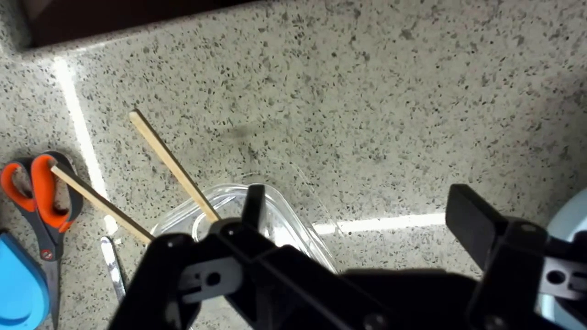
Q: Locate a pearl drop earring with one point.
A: Not in this picture.
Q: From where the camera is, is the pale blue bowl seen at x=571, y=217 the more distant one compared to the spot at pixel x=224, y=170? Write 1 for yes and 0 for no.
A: 0
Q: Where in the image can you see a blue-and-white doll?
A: No blue-and-white doll in this image.
